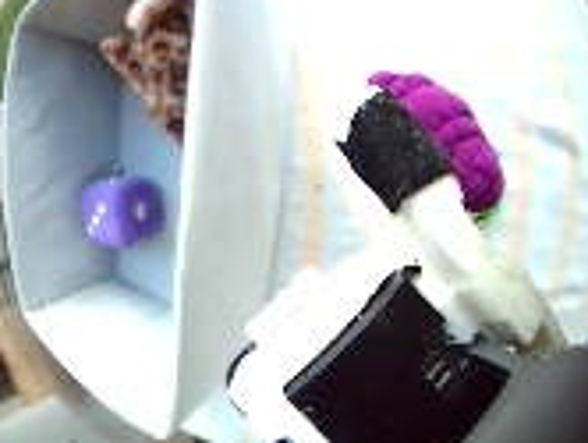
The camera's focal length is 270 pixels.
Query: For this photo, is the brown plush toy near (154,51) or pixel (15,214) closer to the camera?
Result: the brown plush toy near (154,51)
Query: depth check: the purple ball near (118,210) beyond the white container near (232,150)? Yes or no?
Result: yes
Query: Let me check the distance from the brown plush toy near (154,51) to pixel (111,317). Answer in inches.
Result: 11 inches
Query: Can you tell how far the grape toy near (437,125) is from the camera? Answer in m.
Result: 0.17 meters
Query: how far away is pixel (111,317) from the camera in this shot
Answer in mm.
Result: 258 millimeters
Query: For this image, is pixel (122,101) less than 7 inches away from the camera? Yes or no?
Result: no
